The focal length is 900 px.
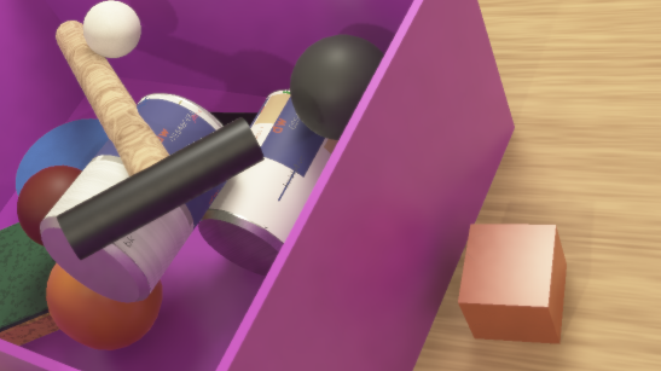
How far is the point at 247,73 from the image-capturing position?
70.5 centimetres

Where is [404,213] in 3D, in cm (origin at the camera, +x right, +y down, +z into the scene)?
(4.0, 1.5, 49.5)

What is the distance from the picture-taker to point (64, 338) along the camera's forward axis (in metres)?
0.640

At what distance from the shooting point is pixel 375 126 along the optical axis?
0.451 m

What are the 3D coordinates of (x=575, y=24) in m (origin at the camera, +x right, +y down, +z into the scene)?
(0.179, -0.118, 0.662)

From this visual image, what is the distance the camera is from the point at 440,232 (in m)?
0.542

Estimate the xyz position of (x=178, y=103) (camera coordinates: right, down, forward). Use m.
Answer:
(-0.091, -0.049, 0.536)

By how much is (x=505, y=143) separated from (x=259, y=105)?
8.21 inches

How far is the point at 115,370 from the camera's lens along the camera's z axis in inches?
23.96

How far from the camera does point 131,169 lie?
1.601 ft

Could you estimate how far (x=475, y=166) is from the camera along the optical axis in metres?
0.573

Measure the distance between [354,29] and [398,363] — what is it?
221 mm

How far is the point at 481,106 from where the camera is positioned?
22.28 inches

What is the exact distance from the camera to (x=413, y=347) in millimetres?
535
